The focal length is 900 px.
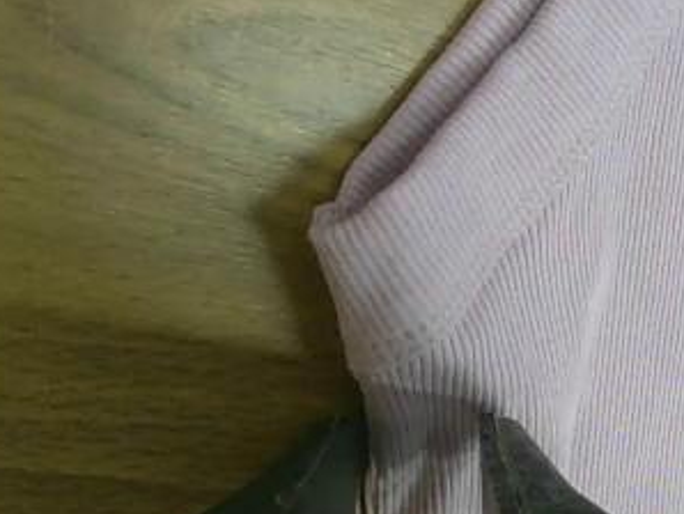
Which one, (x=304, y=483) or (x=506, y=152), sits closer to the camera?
(x=304, y=483)

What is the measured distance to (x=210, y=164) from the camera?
0.133 meters

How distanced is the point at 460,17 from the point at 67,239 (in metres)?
0.068

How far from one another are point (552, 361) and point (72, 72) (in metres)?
0.093

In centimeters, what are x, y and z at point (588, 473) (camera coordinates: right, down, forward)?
(5.1, 4.5, 17.9)

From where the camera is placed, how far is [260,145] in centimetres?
13.5

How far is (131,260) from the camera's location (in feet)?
0.433

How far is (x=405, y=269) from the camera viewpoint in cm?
14.0

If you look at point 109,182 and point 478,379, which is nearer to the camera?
point 109,182

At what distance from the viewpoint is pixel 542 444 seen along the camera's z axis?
0.166m

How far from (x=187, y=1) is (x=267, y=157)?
0.024m

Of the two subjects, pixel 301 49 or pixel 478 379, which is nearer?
pixel 301 49

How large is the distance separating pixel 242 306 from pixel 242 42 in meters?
0.039

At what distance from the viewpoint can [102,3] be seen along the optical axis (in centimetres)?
12.2

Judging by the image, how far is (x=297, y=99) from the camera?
0.446ft

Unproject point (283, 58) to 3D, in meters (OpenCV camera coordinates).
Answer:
(-0.008, -0.028, 0.133)

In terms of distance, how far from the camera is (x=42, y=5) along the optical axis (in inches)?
4.71

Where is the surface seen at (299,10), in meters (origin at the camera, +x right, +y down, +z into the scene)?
(-0.006, -0.035, 0.133)

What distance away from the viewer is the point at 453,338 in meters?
0.149

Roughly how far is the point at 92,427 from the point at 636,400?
10.7 cm

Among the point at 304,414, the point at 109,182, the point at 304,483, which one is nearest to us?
the point at 304,483

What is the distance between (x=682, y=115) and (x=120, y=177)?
0.337 feet

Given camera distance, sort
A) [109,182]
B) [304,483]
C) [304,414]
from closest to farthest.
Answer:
1. [304,483]
2. [109,182]
3. [304,414]
